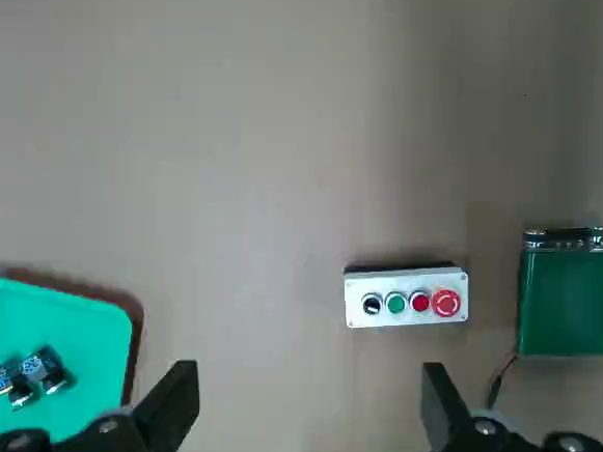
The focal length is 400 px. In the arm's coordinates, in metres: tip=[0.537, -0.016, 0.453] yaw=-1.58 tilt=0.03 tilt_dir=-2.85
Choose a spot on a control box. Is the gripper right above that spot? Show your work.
Control box: at (388, 297)
Spot straight below the gripper: (330, 227)
Gap right in the image ≈ 0.079 m
Gap up in the image ≈ -0.087 m
Image right, in the arm's axes = (cos(yaw), sin(yaw)) = (cos(-1.58), sin(-1.58)) = (-0.009, -1.000)
Image up, in the arm's axes = (-sin(yaw), cos(yaw)) = (1.000, -0.009)
Move = gap right · image right + gap up · image up = 0.079 · (-0.009, -1.000) + (-0.087) · (1.000, -0.009) = (-0.088, -0.078) m
Target = tip + move = (0.537, -0.016) + (-0.088, -0.078) = (0.449, -0.094) m
Length of the move = √((-0.088)² + (-0.078)²) = 0.118 m
Lined up (within 0.02 m)? 0.118 ≥ 0.02, so no
